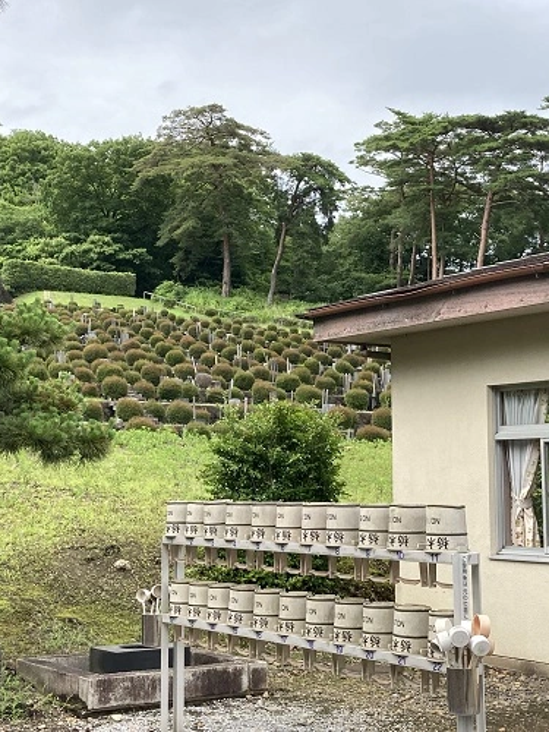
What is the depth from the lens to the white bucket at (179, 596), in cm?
569.9
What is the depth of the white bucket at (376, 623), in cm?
450.4
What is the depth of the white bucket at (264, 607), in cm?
511.7
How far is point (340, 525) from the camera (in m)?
4.746
